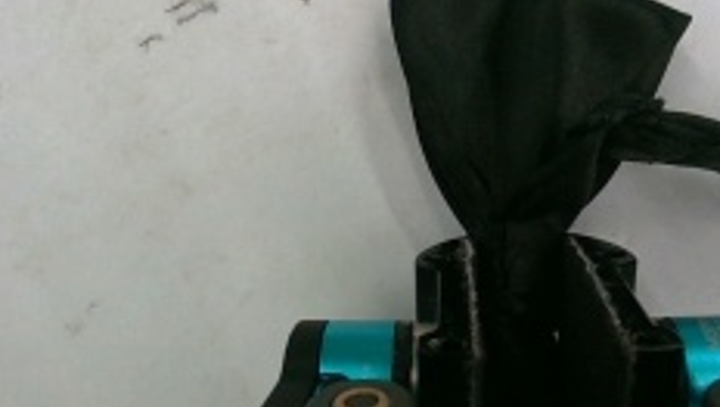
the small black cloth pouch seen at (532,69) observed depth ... 92 millimeters
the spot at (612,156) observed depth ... 91 millimeters
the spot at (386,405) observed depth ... 66 millimeters
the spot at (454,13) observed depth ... 99 millimeters
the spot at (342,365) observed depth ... 79 millimeters
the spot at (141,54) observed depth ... 132 millimeters
